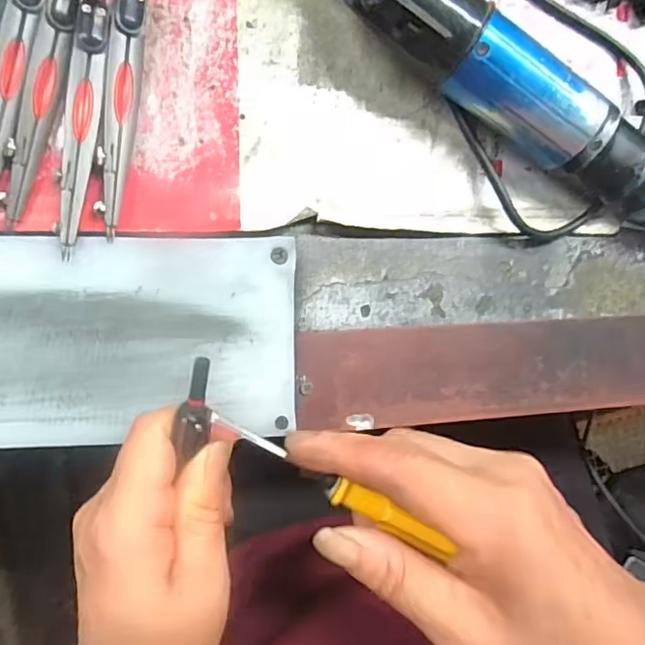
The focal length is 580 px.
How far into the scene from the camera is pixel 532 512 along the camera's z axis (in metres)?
0.188

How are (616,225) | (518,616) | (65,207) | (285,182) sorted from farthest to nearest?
(616,225) > (285,182) > (65,207) > (518,616)

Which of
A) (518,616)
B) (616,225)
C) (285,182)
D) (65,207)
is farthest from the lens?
(616,225)

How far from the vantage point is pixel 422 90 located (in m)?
0.289

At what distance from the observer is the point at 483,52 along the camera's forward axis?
24.9cm

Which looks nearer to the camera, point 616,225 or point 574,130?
point 574,130

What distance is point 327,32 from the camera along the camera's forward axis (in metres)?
0.278

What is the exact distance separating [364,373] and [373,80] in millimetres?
144

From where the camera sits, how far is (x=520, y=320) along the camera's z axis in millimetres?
305

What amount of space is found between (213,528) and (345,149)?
0.181 meters

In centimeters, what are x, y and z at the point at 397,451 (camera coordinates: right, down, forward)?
(2.6, 4.5, 20.0)

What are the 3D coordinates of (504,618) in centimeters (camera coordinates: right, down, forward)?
(5.8, 9.6, 18.9)

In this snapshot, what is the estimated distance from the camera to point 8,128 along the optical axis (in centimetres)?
24.2

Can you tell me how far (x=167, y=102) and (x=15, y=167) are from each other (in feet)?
0.238

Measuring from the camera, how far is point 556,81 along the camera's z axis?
256 mm

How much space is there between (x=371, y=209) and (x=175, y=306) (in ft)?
0.341

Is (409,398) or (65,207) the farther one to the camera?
(409,398)

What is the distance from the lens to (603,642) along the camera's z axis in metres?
0.189

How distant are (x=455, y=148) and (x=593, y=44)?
94mm

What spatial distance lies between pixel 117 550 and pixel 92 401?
0.077 m

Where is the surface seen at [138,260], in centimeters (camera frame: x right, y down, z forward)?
(-8.3, -2.8, 25.7)

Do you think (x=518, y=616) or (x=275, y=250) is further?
(x=275, y=250)

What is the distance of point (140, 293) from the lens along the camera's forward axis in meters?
0.258
